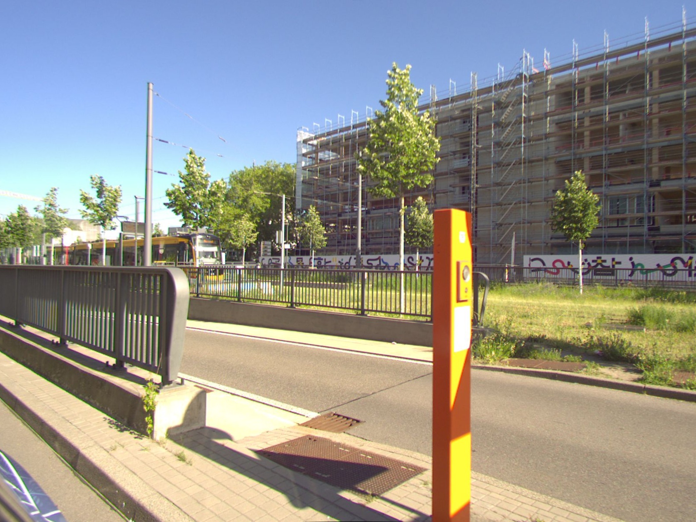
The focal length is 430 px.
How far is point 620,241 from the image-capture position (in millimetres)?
36607

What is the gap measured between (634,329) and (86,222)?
2506 centimetres

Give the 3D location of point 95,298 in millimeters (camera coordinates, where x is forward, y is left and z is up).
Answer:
(4613, 2627, -379)

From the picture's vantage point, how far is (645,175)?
1635 inches

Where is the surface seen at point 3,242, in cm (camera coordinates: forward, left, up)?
(4490, 3478, 185)

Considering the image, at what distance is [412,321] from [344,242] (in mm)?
52680

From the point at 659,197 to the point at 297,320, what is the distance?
130ft

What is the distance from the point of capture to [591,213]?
2114 centimetres

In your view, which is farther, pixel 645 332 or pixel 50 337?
pixel 645 332

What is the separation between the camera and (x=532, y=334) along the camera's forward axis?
8729mm

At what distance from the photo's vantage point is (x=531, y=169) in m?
43.5

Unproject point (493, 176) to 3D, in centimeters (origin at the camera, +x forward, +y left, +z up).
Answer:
(4638, -1574, 889)

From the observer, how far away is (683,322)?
393 inches

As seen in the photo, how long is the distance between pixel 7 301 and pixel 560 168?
46.4 m

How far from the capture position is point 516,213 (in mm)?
44509

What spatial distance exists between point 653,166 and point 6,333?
140 ft

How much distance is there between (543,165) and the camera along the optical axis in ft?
140

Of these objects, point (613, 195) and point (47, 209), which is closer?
point (47, 209)

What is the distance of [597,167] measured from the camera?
1722 inches

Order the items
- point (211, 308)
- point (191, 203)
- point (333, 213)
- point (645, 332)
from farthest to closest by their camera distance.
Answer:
point (333, 213) → point (191, 203) → point (211, 308) → point (645, 332)

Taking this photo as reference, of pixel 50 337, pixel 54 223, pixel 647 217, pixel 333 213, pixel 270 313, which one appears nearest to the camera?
pixel 50 337

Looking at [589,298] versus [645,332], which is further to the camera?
[589,298]

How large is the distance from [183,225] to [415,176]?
10.3m
